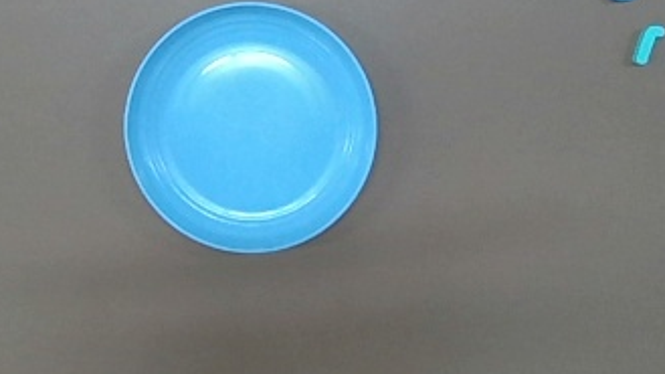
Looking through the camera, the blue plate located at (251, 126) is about 62.9 cm away.
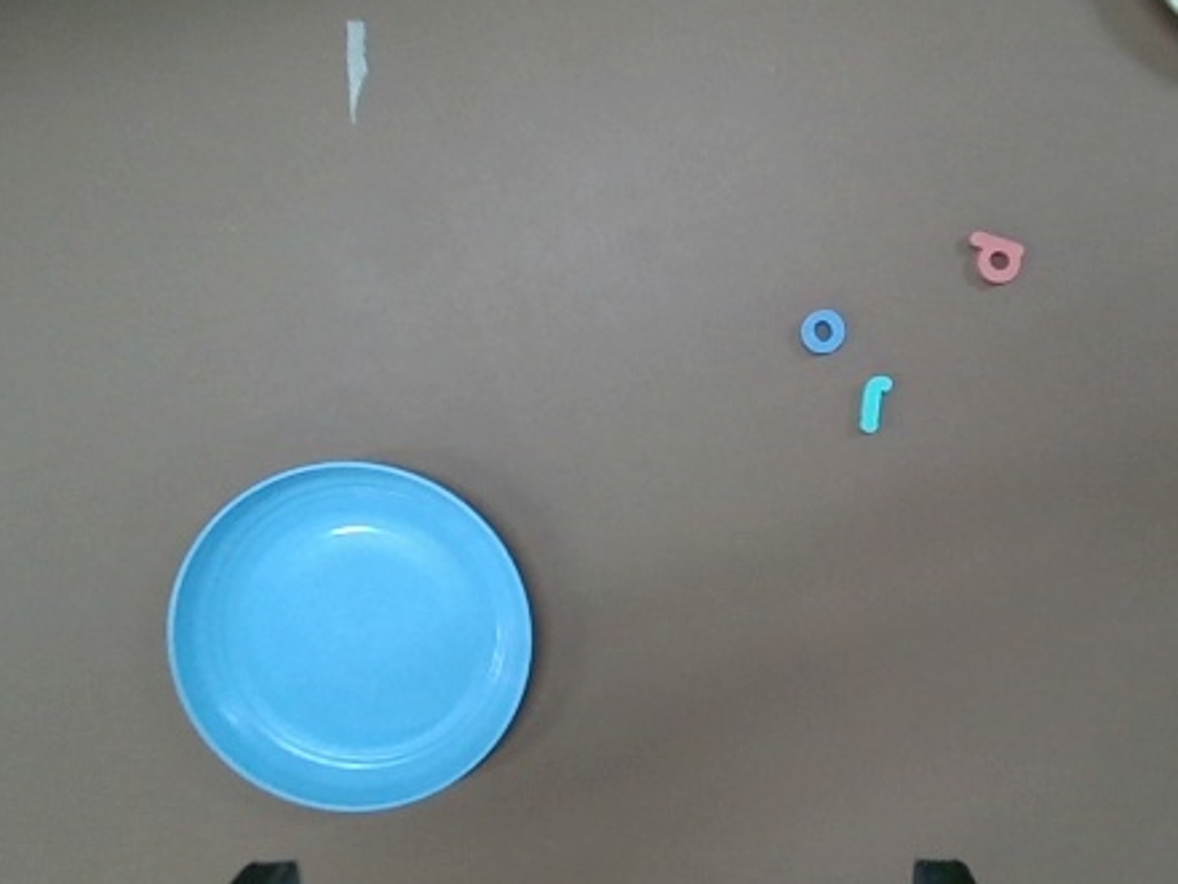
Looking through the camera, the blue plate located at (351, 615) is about 58.4 cm away.
